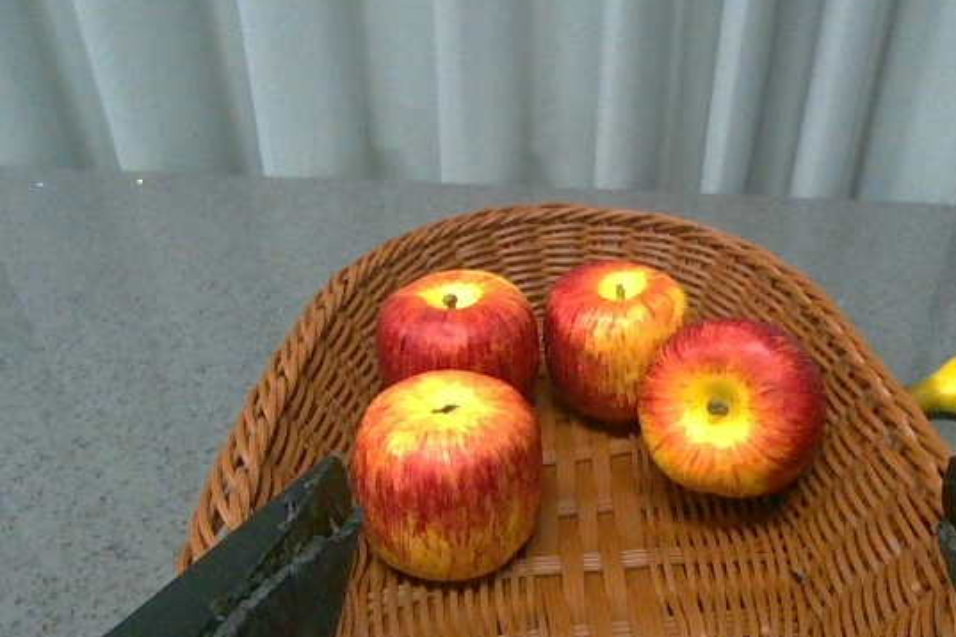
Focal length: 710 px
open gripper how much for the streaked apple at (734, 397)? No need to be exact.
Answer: about 7 cm
